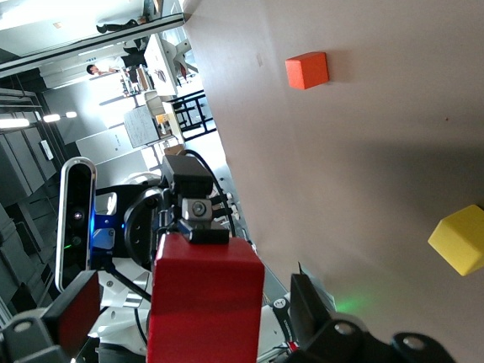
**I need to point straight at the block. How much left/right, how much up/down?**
Getting the TCP in line with the block takes 4 millimetres to the right and 2 millimetres down.

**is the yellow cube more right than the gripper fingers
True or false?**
true

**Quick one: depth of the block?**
From the lens, the block is about 147 millimetres away.

